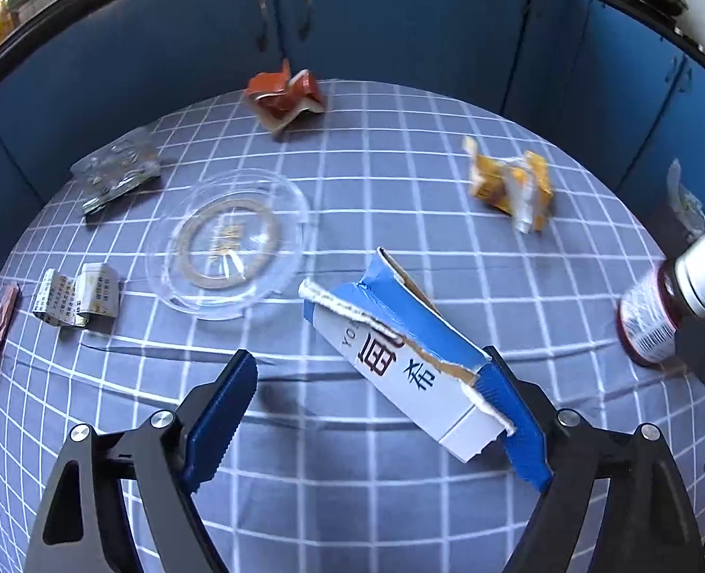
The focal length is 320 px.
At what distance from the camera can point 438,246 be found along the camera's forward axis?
0.15m

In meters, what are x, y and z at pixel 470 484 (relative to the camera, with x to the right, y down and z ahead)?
(0.044, 0.076, 0.100)

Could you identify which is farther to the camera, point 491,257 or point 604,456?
point 491,257

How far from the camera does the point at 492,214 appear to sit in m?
0.16

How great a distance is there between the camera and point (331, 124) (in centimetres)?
20.3

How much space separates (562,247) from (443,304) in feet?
0.27

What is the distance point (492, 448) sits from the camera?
106 millimetres

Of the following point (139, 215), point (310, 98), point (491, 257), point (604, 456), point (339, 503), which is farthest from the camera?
point (310, 98)

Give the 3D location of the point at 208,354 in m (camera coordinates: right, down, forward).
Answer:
(-0.063, 0.030, 0.128)

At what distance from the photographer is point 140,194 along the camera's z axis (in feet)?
0.59

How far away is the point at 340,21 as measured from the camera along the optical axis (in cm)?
34.4

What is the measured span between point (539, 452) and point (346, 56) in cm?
52.5

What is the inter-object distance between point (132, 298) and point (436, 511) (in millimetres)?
173

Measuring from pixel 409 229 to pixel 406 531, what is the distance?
0.446ft

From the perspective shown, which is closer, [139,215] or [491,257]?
[491,257]

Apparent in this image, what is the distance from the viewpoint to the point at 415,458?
0.11m

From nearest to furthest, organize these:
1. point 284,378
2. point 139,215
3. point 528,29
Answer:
1. point 284,378
2. point 139,215
3. point 528,29

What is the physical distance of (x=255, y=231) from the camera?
15.9 cm

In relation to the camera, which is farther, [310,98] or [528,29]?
[528,29]

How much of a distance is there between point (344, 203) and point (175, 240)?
9.8 centimetres

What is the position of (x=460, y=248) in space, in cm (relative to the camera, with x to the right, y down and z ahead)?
(5.3, -1.9, 15.0)

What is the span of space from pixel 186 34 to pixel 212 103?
132 mm

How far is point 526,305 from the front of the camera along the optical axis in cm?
13.4
